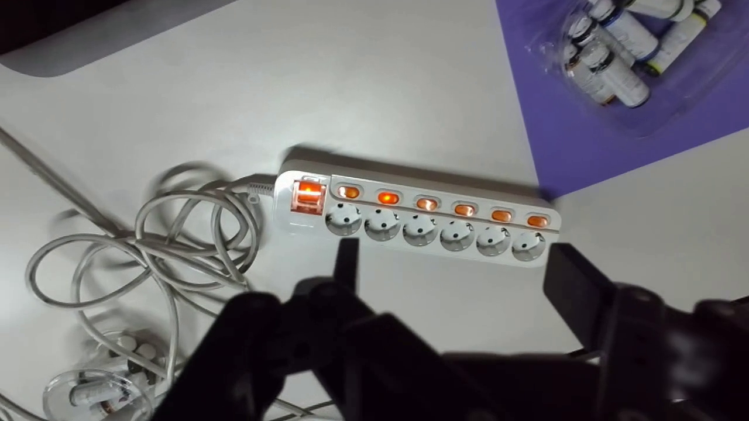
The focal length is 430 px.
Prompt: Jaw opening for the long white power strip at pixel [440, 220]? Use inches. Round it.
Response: approximately 3 in

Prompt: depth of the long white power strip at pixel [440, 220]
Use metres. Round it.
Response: approximately 0.46 m

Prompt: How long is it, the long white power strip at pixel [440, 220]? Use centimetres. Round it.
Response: approximately 31 cm

